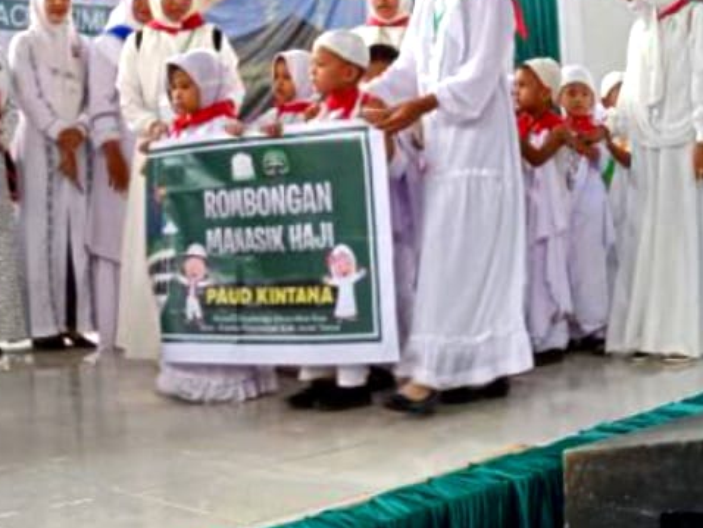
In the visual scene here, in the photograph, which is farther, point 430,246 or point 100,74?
point 100,74

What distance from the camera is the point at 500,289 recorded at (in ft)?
11.5

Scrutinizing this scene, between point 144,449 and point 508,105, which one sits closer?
point 144,449

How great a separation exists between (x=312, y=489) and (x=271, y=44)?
22.8 feet

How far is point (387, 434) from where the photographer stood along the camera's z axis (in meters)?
3.11

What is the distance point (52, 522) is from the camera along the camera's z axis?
224cm

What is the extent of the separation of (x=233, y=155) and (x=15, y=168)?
170 cm

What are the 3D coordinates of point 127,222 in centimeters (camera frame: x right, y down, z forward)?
(-95, -17, 482)

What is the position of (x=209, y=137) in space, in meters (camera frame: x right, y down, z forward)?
(-0.46, -0.41, 3.66)

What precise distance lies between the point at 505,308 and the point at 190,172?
3.60 ft

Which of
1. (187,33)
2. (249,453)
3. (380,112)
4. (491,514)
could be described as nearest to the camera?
(491,514)

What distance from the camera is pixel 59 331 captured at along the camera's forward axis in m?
5.07

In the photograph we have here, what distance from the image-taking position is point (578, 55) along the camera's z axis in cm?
1367

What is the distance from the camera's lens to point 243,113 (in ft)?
28.2

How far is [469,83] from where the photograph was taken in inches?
132

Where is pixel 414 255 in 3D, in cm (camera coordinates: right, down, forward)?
(20, -3, 373)

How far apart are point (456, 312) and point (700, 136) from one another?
147 cm

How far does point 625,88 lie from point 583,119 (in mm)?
605

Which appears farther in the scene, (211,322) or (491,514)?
(211,322)

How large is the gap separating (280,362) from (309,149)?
661 millimetres

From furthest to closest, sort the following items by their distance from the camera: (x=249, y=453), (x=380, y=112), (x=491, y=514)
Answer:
(x=380, y=112)
(x=249, y=453)
(x=491, y=514)

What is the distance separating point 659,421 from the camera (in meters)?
2.44

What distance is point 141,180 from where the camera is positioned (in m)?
4.77
